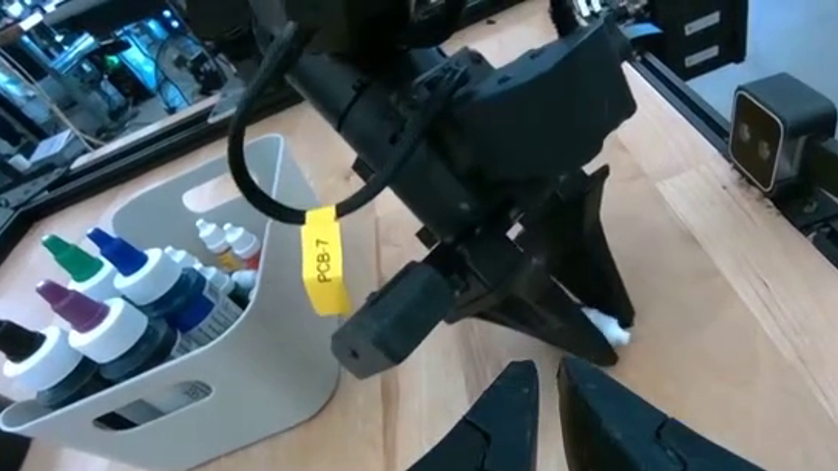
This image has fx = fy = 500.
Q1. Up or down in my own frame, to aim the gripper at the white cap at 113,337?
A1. Shift down.

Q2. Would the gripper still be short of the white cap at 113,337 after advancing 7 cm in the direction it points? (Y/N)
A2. Y

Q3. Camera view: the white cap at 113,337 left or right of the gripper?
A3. I'd say left.

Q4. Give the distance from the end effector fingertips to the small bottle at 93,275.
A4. 26.6 cm.

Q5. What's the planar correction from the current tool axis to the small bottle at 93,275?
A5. It's 22.1 cm left and 2.9 cm down.

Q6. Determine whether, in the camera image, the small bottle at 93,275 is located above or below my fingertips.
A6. The small bottle at 93,275 appears above the fingertips in the camera image.

